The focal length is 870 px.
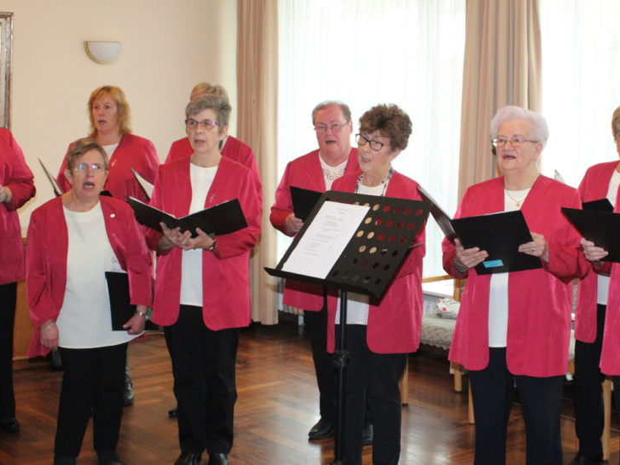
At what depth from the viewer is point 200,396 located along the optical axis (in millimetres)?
3742

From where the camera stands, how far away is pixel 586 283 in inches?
135

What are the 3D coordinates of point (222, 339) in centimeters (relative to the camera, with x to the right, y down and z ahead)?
(-36, 44, 365)

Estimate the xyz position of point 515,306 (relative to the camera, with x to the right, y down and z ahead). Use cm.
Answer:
(69, 25, 288)

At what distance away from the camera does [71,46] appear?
689cm

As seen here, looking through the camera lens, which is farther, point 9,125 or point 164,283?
point 9,125

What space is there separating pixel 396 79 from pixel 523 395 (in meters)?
3.63

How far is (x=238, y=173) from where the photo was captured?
3.64m

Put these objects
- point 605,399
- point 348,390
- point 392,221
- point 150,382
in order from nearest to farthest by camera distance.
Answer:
point 392,221 < point 348,390 < point 605,399 < point 150,382

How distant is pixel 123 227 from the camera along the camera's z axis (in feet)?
12.1

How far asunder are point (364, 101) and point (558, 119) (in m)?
1.77

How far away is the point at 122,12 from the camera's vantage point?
7132 mm

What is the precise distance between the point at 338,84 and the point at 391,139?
3387 millimetres

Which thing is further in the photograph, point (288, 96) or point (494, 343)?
point (288, 96)

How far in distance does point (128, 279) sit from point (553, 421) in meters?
1.78

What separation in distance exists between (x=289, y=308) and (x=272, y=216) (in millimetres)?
3140

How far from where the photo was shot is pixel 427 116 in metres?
5.95

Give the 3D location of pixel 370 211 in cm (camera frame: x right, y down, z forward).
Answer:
(20, -7, 284)

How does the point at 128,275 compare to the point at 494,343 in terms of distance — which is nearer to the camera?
the point at 494,343

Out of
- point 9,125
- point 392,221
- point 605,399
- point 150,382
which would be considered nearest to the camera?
point 392,221

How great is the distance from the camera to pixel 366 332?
3.39 m

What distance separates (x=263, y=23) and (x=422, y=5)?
1754 mm

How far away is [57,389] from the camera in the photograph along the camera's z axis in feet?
18.1
